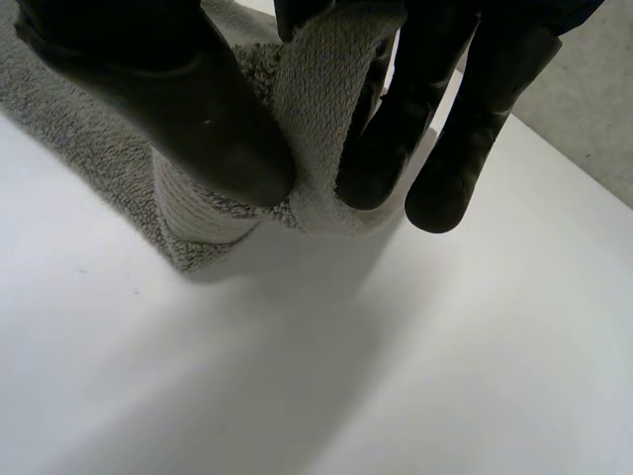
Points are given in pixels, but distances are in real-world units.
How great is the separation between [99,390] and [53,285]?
4.9 centimetres

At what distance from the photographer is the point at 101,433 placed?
5.37 inches

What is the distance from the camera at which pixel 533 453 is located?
0.21m

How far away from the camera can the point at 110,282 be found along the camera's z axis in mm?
170

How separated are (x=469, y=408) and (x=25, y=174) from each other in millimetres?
254

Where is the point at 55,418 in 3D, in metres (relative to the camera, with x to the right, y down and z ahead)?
(-0.089, 0.064, 0.134)

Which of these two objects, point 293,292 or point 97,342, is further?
point 293,292

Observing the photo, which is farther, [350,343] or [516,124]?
[516,124]

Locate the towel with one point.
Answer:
(331, 110)

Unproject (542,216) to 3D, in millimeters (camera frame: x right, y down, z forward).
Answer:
(229, -18, 386)

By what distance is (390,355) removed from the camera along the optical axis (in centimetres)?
20.7

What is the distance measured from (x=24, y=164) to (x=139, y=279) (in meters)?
0.08

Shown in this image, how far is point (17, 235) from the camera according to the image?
0.545 ft

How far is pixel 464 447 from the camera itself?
192 millimetres

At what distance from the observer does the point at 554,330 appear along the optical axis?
279 millimetres

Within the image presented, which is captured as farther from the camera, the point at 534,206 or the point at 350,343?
the point at 534,206

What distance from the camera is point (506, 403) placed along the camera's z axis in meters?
0.22

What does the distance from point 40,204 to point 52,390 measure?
0.09 meters
